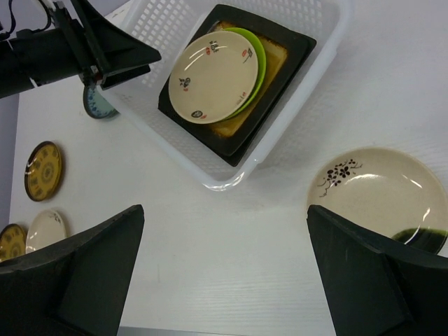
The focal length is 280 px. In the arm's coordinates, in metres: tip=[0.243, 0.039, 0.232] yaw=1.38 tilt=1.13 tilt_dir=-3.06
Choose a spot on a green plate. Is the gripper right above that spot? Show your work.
Green plate: at (245, 33)
Spot straight below the gripper: (316, 222)
Gap right in the image ≈ -0.071 m
Gap up in the image ≈ 0.277 m
Image right, in the arm's axes = (cos(yaw), sin(yaw)) = (cos(1.38), sin(1.38)) = (0.190, 0.982)
Image up, in the arm's axes = (-sin(yaw), cos(yaw)) = (-0.982, 0.190)
Move = gap right × image right + gap up × image up = -0.071 × (0.190, 0.982) + 0.277 × (-0.982, 0.190) = (-0.286, -0.017) m
Target = tip + move = (0.243, 0.039) + (-0.286, -0.017) = (-0.043, 0.022) m
Distance to move = √((-0.286)² + (-0.017)²) = 0.287 m
Lined up (within 0.02 m)? 0.287 ≥ 0.02, so no
